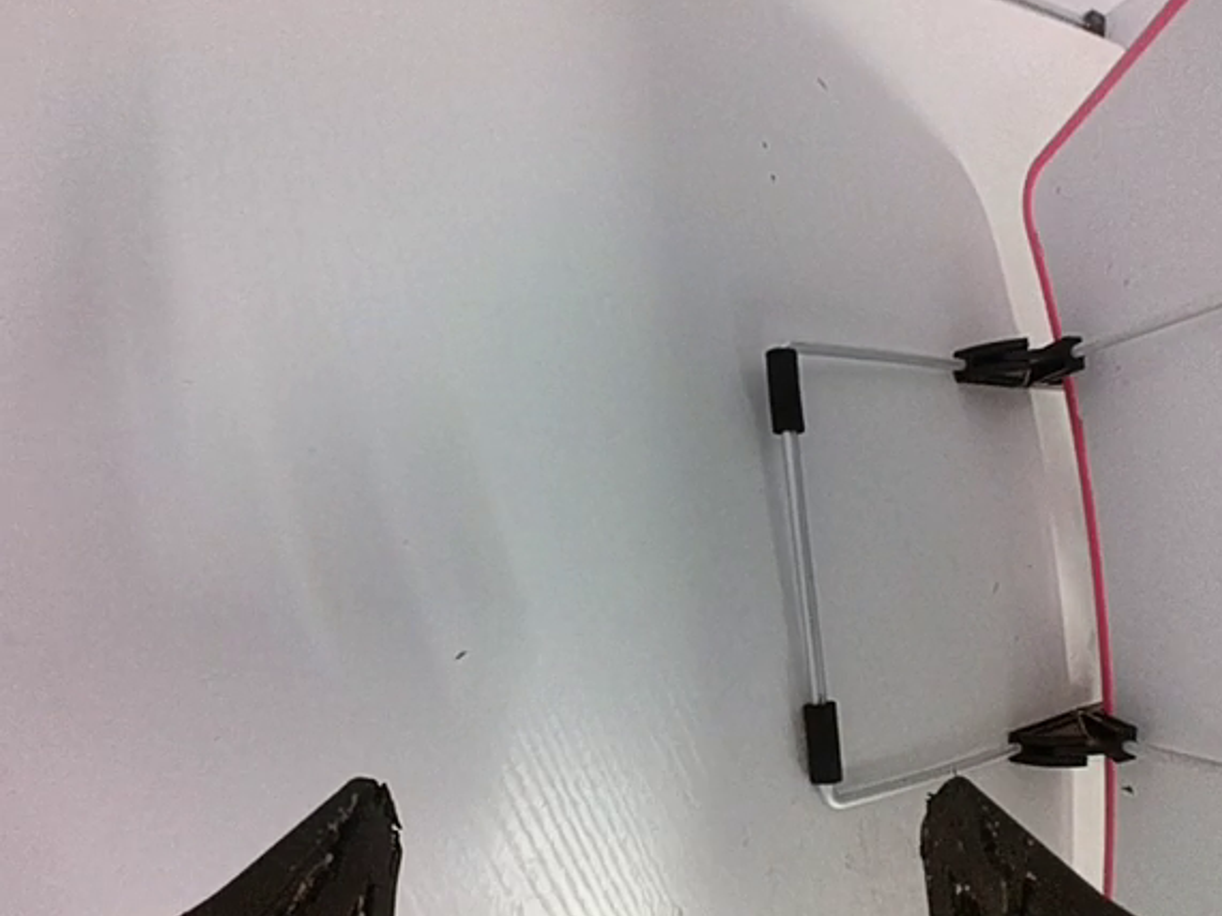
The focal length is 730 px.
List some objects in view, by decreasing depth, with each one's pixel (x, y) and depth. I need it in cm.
black clip: [1013, 362], 27.1 cm
black clip: [1068, 739], 24.1 cm

